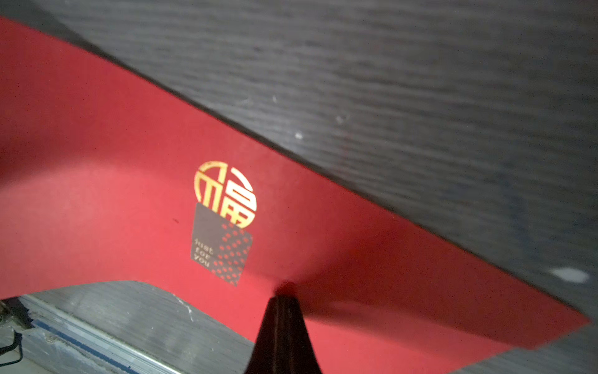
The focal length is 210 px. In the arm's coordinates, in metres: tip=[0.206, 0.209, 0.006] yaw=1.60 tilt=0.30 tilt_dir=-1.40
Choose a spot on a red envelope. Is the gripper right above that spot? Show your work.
Red envelope: pixel (111, 150)
Going straight down, the gripper lands at: (291, 307)
Gap right in the image ≈ -0.066 m
Gap up in the image ≈ 0.065 m
Image right, in the arm's axes = (cos(yaw), sin(yaw)) = (cos(1.60), sin(1.60)) = (-0.029, 1.000)
Image up, in the arm's axes = (-sin(yaw), cos(yaw)) = (-1.000, -0.029)
Move = gap right × image right + gap up × image up = -0.066 × (-0.029, 1.000) + 0.065 × (-1.000, -0.029) = (-0.063, -0.068) m
Goal = tip + move = (0.206, 0.209) + (-0.063, -0.068) = (0.143, 0.141) m
Distance to move = √((-0.063)² + (-0.068)²) = 0.093 m
Lined up (within 0.02 m)? 0.093 ≥ 0.02, so no
